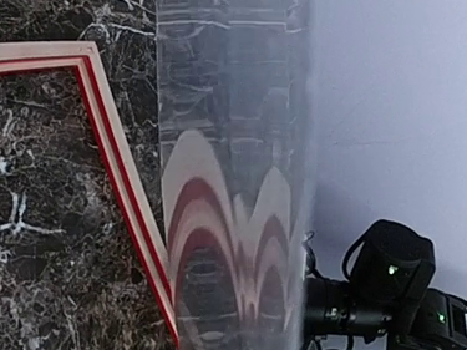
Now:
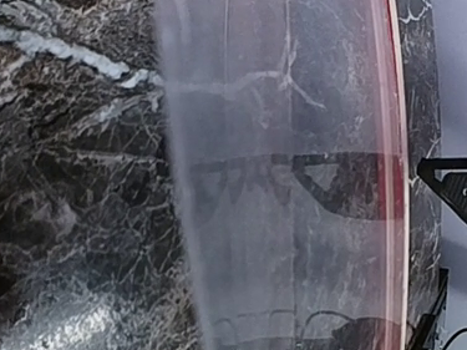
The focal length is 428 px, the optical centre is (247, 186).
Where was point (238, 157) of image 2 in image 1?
out of view
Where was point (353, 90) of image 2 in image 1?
[95, 207]
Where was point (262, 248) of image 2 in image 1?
[24, 333]
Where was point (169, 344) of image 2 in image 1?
out of view
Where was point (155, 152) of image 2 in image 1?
out of view
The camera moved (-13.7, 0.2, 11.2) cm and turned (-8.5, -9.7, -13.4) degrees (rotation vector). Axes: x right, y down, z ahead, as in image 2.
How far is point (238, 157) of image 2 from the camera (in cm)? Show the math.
In image 1: out of view, so can't triangulate
Estimated depth ≈ 17.7 cm
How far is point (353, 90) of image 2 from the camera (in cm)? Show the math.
In image 1: (95, 207)
Lens distortion: too large to triangulate
Estimated depth ≈ 27.2 cm
